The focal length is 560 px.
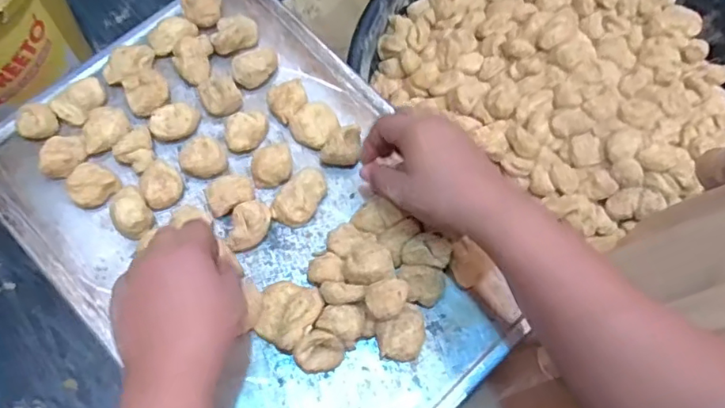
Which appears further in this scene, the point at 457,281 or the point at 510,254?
the point at 457,281

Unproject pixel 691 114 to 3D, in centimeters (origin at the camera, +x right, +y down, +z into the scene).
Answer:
(42.8, -11.4, 77.7)

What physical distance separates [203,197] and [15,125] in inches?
7.08

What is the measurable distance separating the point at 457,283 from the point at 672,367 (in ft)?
0.566

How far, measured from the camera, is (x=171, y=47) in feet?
1.703

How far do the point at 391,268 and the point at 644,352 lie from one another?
184 millimetres

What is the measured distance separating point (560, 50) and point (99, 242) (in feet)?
2.005

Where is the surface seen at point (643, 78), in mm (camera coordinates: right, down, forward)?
(374, -165, 794)

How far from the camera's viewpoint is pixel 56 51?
2.399ft

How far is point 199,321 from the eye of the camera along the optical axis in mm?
337

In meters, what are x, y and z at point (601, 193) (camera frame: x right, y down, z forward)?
(0.295, -0.010, 0.725)

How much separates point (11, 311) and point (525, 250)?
2.371ft

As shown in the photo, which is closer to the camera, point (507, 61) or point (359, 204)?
point (359, 204)

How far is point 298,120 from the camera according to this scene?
506mm

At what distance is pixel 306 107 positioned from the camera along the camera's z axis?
0.510 m

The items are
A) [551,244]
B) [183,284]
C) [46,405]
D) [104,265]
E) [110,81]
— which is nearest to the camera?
[183,284]

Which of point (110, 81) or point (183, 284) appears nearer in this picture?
point (183, 284)

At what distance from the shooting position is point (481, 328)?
0.453m

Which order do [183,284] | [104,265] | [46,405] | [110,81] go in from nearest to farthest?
1. [183,284]
2. [104,265]
3. [110,81]
4. [46,405]

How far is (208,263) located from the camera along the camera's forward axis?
358 mm

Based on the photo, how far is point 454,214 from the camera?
40.7cm

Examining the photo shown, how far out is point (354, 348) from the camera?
43.7 cm

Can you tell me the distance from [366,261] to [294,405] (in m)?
0.125
